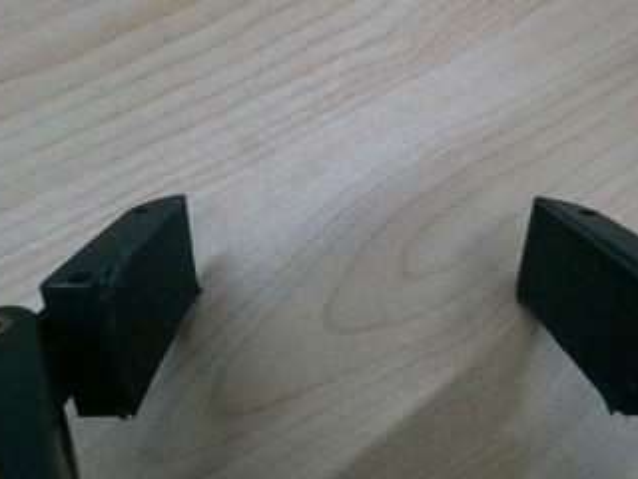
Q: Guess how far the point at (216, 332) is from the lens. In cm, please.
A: Roughly 10.2 cm.
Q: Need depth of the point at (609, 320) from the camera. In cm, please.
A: Roughly 6.8 cm.
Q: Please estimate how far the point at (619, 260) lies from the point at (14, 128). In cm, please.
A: Roughly 15.0 cm.
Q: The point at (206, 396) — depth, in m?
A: Roughly 0.096 m.
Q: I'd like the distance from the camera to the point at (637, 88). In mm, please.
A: Roughly 131 mm.
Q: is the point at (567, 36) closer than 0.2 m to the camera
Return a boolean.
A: True
